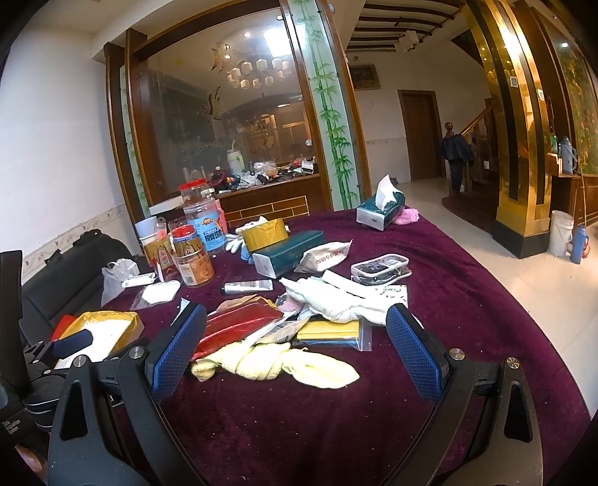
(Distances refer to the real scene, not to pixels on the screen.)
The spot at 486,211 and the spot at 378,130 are 278 cm apart.
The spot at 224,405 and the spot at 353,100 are 142 cm apart.
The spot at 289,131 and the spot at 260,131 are 19 cm apart.
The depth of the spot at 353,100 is 112 cm.
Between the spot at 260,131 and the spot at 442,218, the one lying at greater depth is the spot at 442,218.
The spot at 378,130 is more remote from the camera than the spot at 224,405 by 372 cm.
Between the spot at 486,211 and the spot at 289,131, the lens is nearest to the spot at 289,131.
